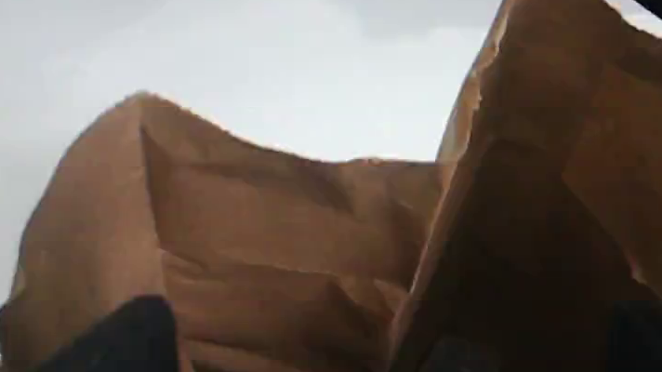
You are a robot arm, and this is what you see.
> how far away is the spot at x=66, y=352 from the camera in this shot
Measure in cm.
The depth is 10.0 cm.
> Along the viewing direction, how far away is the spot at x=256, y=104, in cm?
53.9 cm.
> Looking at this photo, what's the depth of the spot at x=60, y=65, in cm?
Roughly 54.5 cm.
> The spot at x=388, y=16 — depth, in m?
It's 0.609 m away.
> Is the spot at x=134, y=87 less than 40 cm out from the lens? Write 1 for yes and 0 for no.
0
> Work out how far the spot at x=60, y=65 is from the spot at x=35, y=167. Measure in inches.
Approximately 3.4 in.
